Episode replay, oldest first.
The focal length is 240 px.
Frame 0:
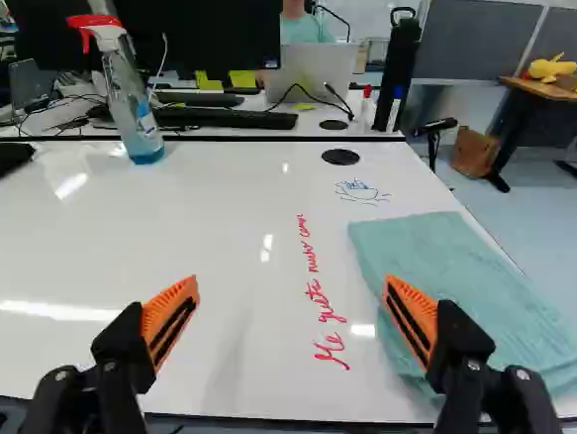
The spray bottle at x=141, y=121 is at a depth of 45 centimetres.
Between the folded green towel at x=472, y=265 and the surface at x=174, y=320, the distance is 33 centimetres.
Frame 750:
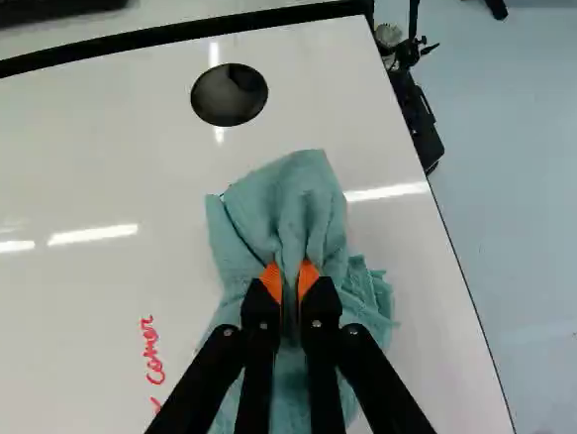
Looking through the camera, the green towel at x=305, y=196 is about 16 centimetres away.
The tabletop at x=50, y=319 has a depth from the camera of 20 centimetres.
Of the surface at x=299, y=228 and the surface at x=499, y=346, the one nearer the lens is the surface at x=299, y=228.
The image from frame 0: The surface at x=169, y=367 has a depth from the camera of 21 centimetres.
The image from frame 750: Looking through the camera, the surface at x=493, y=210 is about 104 centimetres away.
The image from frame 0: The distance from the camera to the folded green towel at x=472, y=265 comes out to 29 centimetres.
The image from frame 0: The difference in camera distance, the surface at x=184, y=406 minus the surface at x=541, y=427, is 11 centimetres.
